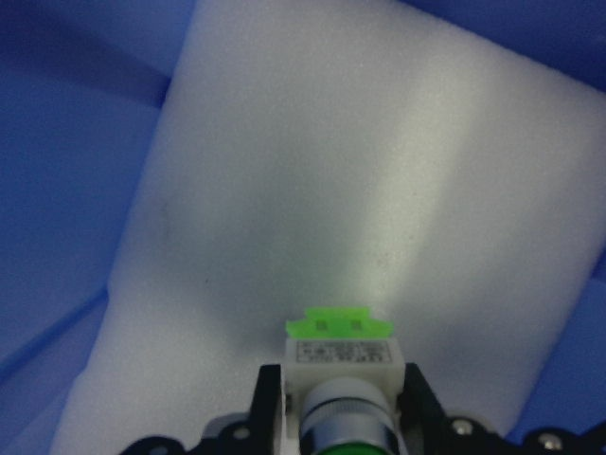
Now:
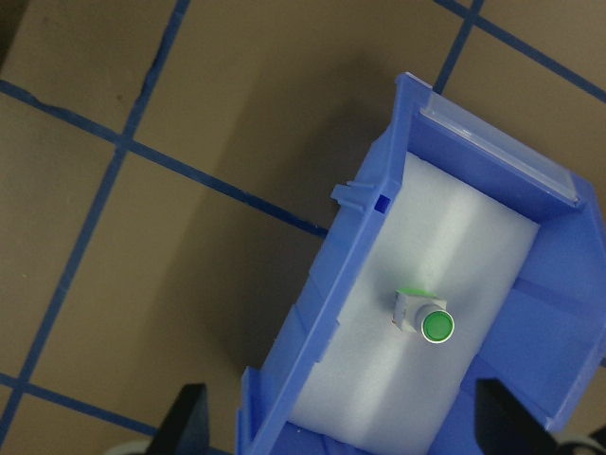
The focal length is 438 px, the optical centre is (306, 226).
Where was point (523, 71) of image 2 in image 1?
out of view
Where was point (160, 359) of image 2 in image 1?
out of view
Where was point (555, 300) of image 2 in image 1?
out of view
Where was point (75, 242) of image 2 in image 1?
out of view
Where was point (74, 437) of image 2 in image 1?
out of view
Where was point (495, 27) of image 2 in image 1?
out of view
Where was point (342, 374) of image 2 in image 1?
out of view
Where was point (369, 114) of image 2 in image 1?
out of view
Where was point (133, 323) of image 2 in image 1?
out of view
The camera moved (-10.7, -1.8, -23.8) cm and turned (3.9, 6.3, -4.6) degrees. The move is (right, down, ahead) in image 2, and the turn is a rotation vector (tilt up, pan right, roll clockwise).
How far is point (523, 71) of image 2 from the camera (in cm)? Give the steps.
In image 1: out of view, so can't triangulate
Depth ~ 42.0 cm
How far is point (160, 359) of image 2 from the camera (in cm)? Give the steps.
In image 1: out of view, so can't triangulate
Depth ~ 40.8 cm
